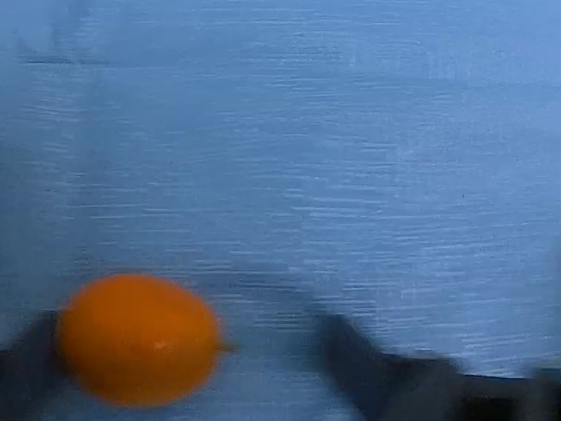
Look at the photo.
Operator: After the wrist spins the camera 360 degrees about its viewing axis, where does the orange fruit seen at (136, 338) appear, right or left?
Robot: left
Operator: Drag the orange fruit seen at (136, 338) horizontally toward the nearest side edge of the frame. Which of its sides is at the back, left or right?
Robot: right
